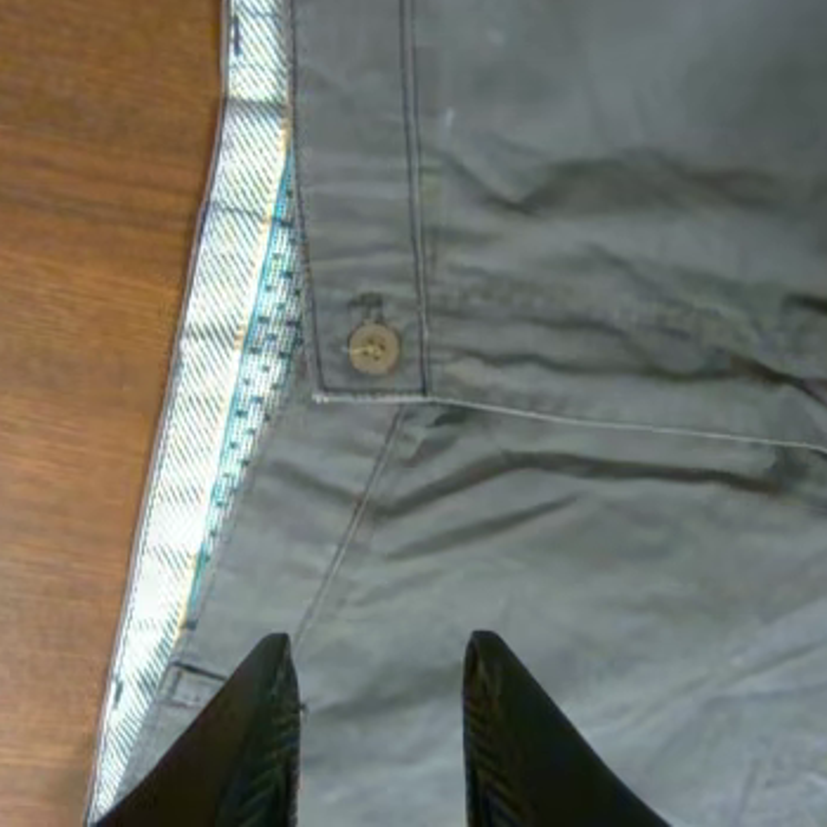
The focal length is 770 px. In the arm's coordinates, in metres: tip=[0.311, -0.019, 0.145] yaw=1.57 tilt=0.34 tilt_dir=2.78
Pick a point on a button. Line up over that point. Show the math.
Button: at (372, 341)
Where the gripper would land: (325, 442)
Error right in the picture ≈ 0.015 m
Error up in the picture ≈ 0.033 m
Picture right, in the arm's axes = (cos(yaw), sin(yaw)) = (cos(1.57), sin(1.57)) = (0.001, 1.000)
Picture up, in the arm's axes = (-sin(yaw), cos(yaw)) = (-1.000, 0.001)
Move = error right × picture right + error up × picture up = 0.015 × (0.001, 1.000) + 0.033 × (-1.000, 0.001) = (-0.033, 0.015) m
Goal = tip + move = (0.311, -0.019) + (-0.033, 0.015) = (0.278, -0.004) m
Distance to move = √((-0.033)² + 0.015²) = 0.036 m
Already lined up (within 0.02 m)? 0.036 ≥ 0.02, so no
